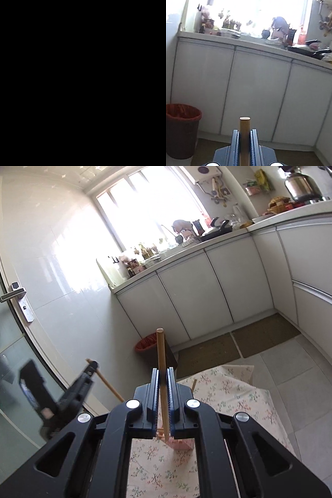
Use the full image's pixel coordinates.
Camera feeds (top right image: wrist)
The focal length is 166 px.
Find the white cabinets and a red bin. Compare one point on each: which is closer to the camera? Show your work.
White cabinets: pixel (259, 91), depth ≈ 114.8 cm
Red bin: pixel (180, 128), depth ≈ 87.8 cm
Depths: 87.8 < 114.8
Answer: red bin
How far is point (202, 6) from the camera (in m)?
1.399
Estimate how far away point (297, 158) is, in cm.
121.1
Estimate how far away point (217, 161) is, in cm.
8.9
